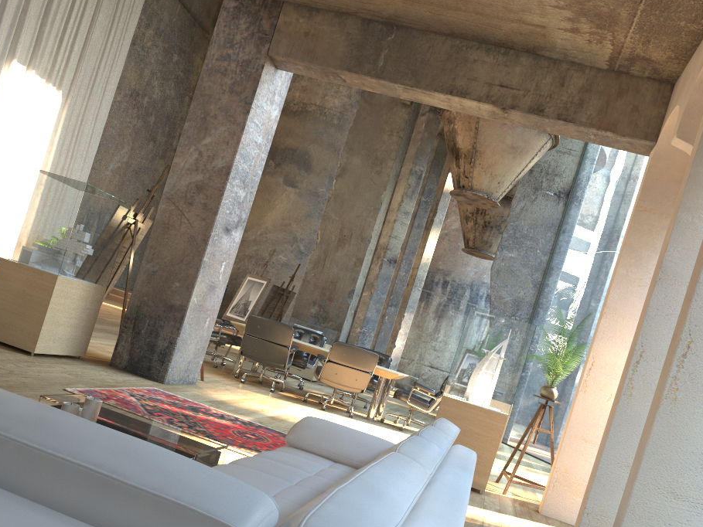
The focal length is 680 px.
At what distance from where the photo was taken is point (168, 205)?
6.75 metres

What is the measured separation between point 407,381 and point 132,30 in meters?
11.9

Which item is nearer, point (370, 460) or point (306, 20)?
point (370, 460)

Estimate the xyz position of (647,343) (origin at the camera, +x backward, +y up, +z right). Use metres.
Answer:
(-3.89, -0.46, 1.72)

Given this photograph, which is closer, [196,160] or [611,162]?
[196,160]

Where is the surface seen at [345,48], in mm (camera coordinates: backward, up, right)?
(-6644, 1999, -55)

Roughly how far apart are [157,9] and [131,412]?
60.0 ft

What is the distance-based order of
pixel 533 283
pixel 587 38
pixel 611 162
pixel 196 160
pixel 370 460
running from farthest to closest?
pixel 611 162, pixel 533 283, pixel 196 160, pixel 587 38, pixel 370 460

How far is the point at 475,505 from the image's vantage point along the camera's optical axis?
509 centimetres

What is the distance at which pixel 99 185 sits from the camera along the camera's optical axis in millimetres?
18915

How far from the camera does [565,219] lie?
24296 millimetres

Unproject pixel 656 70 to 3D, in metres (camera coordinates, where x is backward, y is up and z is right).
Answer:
(-5.86, 1.60, 2.54)

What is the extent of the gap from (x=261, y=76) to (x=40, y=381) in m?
3.56

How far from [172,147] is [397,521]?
22.0 meters

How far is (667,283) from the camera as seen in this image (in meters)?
3.92

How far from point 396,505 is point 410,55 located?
588 centimetres

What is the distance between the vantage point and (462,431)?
581 centimetres

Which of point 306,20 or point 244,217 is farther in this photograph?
point 244,217

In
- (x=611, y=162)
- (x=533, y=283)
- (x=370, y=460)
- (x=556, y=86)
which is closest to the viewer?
(x=370, y=460)

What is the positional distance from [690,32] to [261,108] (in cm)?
383

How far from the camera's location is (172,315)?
6.55 metres

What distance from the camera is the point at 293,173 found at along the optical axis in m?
21.0

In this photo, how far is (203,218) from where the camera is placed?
6.65m
